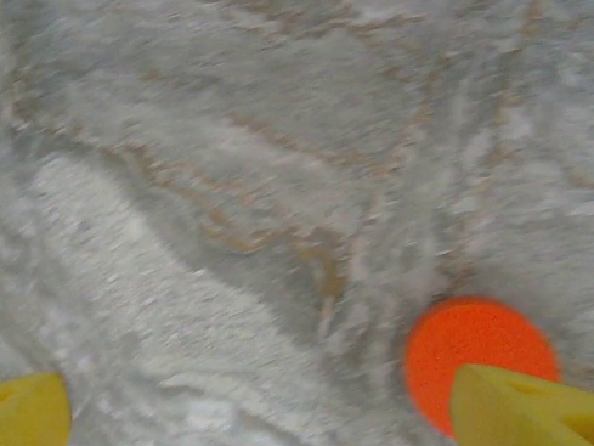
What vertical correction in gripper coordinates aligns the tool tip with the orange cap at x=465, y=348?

It's 1.8 in down in the gripper's frame.

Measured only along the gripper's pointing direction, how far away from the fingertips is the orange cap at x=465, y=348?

Still 2.5 in.

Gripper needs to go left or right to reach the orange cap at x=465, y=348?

I'm going with right.

